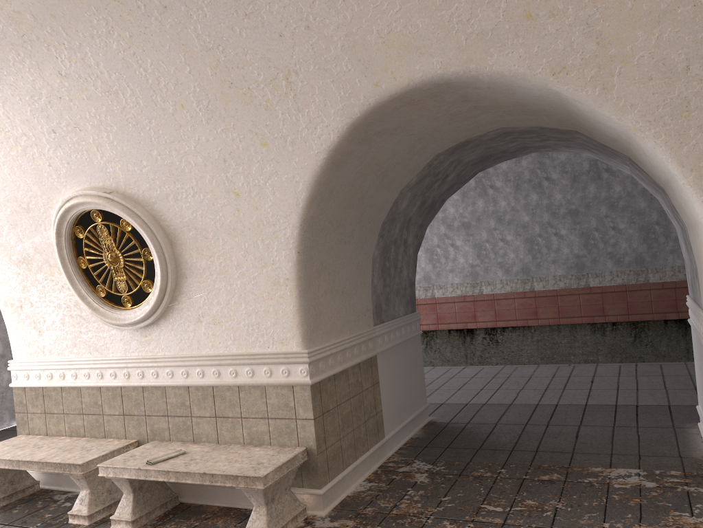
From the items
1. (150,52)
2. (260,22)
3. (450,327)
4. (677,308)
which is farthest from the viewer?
(450,327)

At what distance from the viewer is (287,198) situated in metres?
4.28

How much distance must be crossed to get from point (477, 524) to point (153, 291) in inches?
119

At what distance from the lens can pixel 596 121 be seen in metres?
3.84

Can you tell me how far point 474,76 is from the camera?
11.4ft

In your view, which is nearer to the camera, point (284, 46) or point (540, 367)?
point (284, 46)

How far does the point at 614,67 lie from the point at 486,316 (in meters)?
9.32

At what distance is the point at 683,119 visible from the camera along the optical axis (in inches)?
126

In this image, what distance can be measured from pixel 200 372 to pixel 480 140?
3147 mm

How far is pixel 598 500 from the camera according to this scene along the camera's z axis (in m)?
4.31

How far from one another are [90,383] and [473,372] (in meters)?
5.74

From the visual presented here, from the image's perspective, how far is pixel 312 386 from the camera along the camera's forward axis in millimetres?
4551

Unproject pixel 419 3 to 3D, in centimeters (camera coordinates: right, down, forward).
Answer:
(36, -138, 323)

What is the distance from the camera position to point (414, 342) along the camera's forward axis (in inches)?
262

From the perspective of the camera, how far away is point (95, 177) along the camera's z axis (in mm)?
4777

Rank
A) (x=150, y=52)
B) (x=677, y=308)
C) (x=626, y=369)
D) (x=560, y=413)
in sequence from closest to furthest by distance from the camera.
(x=150, y=52) → (x=560, y=413) → (x=626, y=369) → (x=677, y=308)

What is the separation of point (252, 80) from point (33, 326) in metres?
3.51

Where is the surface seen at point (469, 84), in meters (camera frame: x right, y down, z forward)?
(0.71, -1.08, 3.66)

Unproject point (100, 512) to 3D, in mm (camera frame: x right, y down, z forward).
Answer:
(-2017, 1995, 4893)

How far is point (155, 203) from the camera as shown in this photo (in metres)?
4.72

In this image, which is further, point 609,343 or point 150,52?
point 609,343

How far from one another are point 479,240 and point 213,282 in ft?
26.6
